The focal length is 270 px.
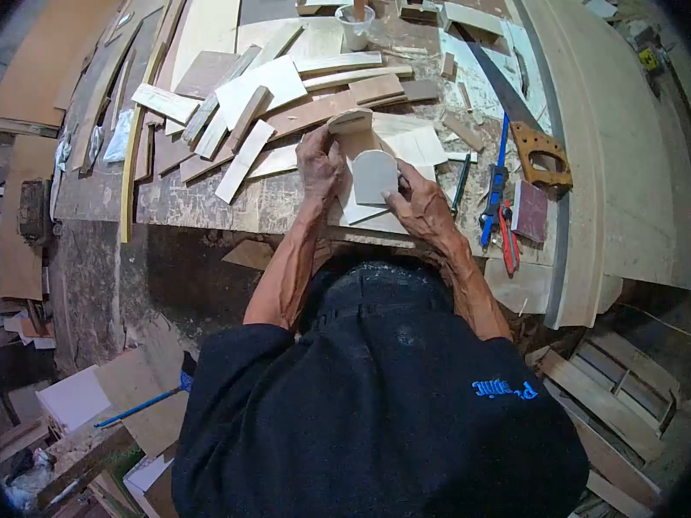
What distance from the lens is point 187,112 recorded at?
0.41 meters

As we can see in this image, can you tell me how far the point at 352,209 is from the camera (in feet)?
1.41

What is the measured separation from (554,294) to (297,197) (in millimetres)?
556

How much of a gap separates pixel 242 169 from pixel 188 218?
159 millimetres

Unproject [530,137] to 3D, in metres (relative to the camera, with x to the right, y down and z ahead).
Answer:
(0.378, -0.246, 0.400)

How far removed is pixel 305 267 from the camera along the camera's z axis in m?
0.38

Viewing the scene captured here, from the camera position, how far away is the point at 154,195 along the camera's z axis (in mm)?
474

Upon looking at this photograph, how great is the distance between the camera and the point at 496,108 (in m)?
0.42

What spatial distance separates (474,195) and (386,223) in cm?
18.2

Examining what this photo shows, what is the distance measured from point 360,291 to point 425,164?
23.7 cm

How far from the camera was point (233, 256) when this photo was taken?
137.3 centimetres

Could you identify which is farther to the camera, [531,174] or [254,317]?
[531,174]

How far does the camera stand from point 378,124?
42.1 centimetres

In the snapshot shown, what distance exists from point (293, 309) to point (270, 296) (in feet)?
0.12

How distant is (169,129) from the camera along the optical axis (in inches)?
16.68

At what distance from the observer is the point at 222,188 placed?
449 mm

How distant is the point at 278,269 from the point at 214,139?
0.30 meters

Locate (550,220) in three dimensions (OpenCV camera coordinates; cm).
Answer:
(43.9, -8.2, 43.6)

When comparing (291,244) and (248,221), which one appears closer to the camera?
(291,244)

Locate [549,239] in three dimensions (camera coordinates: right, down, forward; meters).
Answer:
(0.433, -0.040, 0.437)
